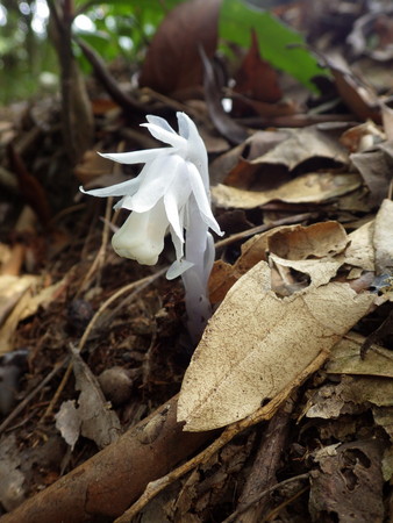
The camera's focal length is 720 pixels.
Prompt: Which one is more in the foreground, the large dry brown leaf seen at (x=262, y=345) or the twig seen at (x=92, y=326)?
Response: The large dry brown leaf.

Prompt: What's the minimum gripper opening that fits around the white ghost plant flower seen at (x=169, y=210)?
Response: About 3.0 centimeters.

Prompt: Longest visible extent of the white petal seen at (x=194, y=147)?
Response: About 1.9 centimeters.

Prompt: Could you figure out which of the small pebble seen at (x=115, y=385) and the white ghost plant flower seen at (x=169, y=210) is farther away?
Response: The small pebble.

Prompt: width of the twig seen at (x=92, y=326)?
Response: About 0.2 centimeters.

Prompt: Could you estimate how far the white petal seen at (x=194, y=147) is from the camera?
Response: About 16.8 centimeters.

